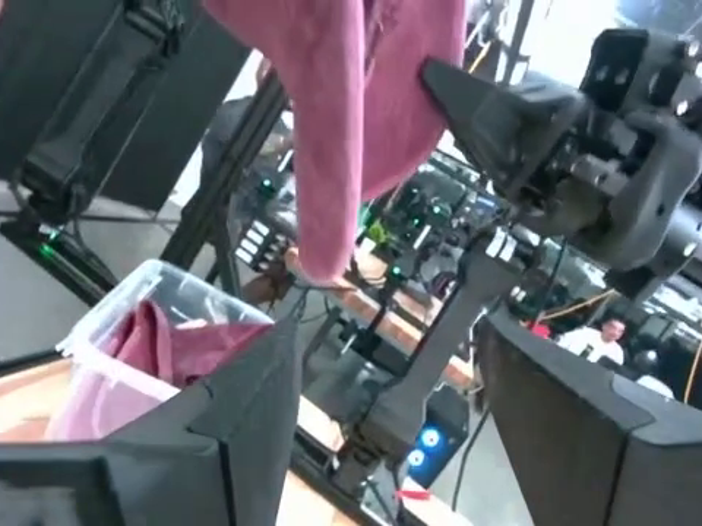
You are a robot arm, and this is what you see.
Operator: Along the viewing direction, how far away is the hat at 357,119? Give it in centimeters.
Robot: 14.5
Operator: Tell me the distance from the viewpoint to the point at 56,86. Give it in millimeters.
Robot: 2806
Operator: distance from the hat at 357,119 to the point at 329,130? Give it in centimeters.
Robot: 1.0
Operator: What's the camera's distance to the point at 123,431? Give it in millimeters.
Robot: 61
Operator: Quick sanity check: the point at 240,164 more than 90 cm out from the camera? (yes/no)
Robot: no
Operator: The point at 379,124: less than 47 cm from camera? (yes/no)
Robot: yes
